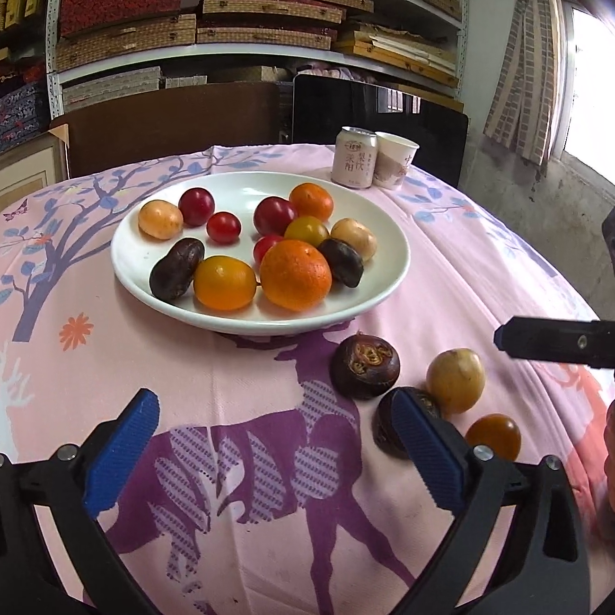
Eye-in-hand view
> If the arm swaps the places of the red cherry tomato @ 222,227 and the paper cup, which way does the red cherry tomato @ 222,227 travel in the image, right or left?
right
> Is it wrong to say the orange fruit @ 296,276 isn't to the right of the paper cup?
no
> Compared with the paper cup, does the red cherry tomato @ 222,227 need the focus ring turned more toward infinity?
no
